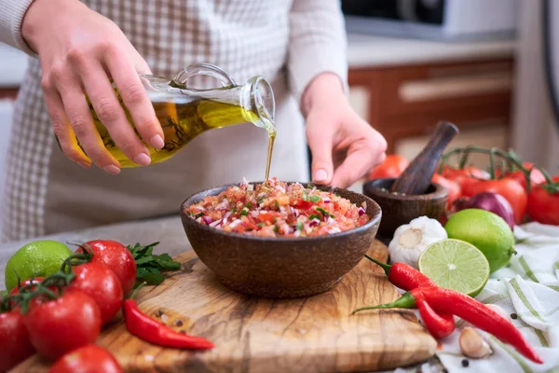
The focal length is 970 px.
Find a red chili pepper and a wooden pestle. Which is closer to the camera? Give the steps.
Red chili pepper: at (466, 312), depth ~ 72.6 cm
Wooden pestle: at (425, 162), depth ~ 92.9 cm
Comparison: 72.6 < 92.9
Closer to the camera: red chili pepper
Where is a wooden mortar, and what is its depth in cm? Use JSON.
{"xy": [413, 186], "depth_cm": 92.1}
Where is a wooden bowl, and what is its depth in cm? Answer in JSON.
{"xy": [279, 254], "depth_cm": 71.9}
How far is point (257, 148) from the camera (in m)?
1.09
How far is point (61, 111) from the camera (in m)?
0.76
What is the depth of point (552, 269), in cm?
85.7
